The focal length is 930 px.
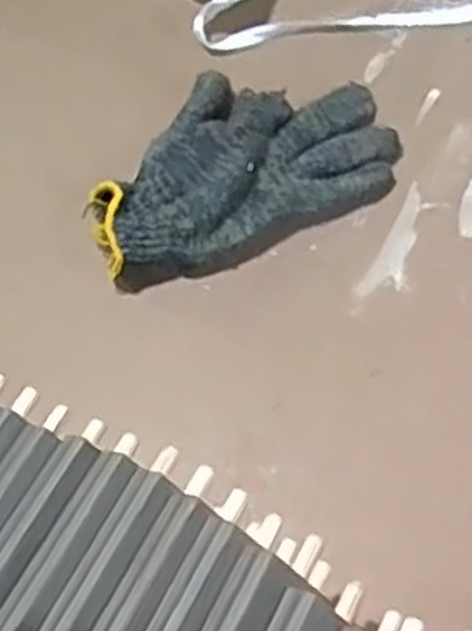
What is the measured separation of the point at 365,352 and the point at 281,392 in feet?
0.17

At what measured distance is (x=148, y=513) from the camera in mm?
369

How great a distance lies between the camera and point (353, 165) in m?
0.56

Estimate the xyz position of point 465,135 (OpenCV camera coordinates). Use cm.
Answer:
(14.3, -11.2, 57.6)

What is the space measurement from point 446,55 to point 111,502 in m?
0.39

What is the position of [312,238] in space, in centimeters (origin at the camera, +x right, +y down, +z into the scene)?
(4.5, -4.5, 54.8)

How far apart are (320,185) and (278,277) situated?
0.06 metres

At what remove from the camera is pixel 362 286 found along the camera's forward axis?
526 mm

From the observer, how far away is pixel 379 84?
23.79 inches

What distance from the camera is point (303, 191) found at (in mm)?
548

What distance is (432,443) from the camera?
1.565 ft

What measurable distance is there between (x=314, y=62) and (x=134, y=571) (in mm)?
379

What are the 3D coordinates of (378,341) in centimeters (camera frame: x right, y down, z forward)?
(7.8, 1.4, 50.7)

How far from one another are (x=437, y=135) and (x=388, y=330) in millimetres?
144

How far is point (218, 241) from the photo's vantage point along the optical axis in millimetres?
541

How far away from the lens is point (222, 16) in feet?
2.11

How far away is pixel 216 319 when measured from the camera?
53.4 cm

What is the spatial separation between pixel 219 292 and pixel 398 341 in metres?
0.11
